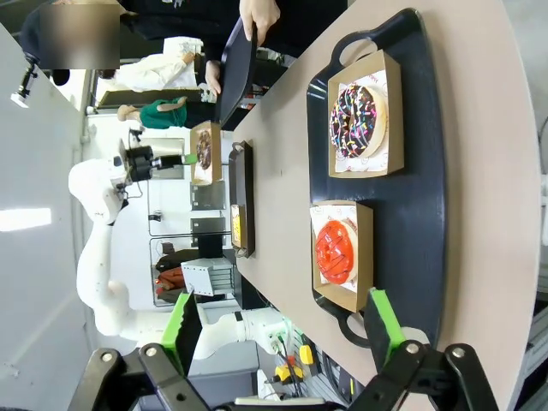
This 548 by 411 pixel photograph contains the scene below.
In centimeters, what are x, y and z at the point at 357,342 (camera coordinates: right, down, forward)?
(11.0, 17.3, 37.9)

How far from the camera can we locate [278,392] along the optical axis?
1.103 m

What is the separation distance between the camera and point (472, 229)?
0.829 feet

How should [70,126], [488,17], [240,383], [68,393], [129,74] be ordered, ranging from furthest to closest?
[240,383] > [70,126] > [68,393] > [129,74] > [488,17]

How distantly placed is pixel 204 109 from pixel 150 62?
0.759 meters

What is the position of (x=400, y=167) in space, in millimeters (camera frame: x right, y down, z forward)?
(141, -51, 328)

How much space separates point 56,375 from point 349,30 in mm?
3613

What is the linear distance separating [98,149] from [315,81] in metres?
4.353

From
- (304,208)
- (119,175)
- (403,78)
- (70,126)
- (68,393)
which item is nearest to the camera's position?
(403,78)

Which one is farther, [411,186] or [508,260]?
[411,186]

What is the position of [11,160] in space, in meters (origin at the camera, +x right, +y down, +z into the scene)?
(-2.233, -0.441, 1.932)

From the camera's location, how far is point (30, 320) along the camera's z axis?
2063 mm

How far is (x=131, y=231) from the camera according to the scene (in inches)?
160.83

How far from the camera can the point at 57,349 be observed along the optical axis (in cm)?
251.2

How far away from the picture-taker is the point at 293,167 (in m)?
0.664

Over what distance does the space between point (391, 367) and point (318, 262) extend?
0.399 meters

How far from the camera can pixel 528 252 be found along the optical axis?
192 millimetres

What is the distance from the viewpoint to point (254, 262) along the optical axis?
1.010 meters

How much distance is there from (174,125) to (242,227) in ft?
6.965

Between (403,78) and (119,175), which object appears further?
(119,175)

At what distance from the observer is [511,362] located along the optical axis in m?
0.196

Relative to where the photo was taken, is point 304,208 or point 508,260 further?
point 304,208

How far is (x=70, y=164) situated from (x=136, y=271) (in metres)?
1.752
